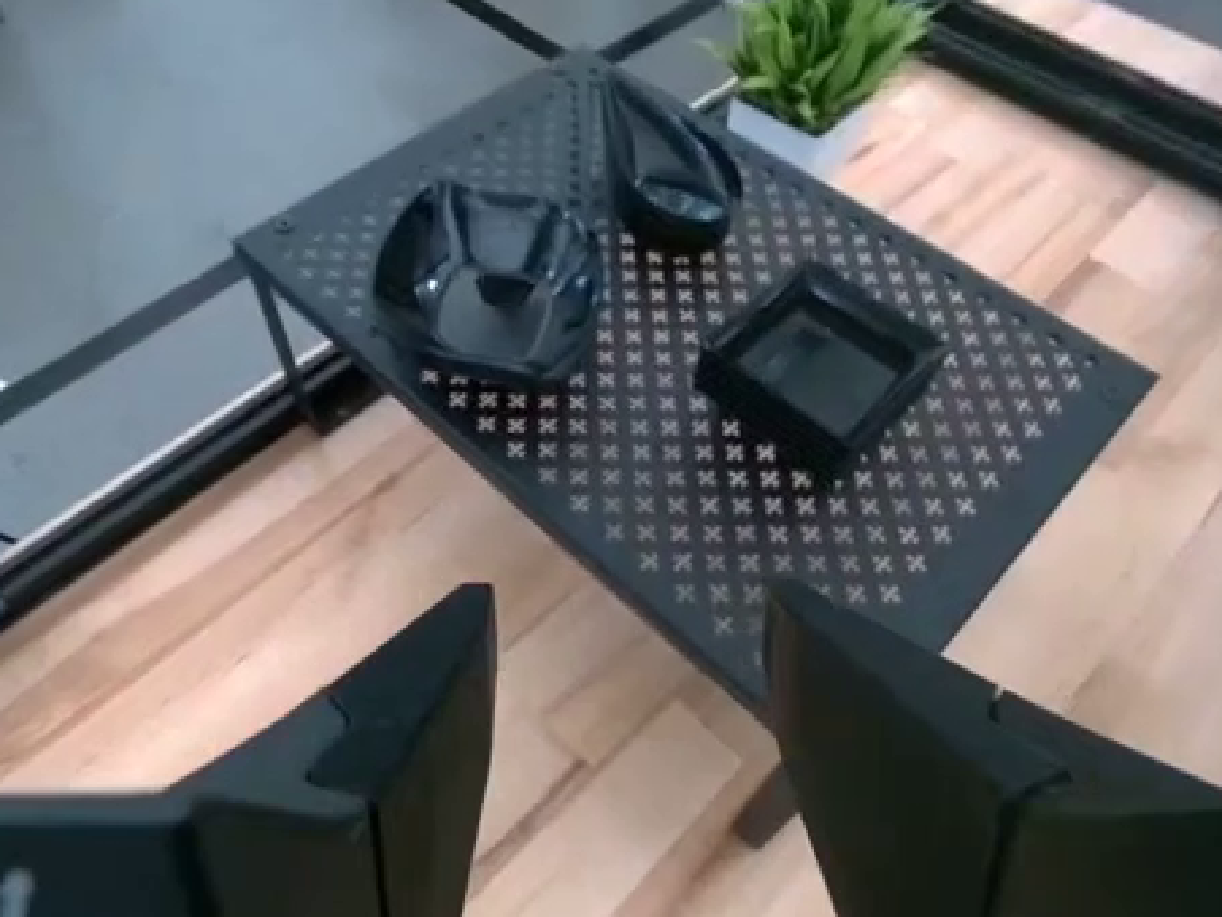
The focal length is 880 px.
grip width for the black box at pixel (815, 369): 64 mm
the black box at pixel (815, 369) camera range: 310 mm
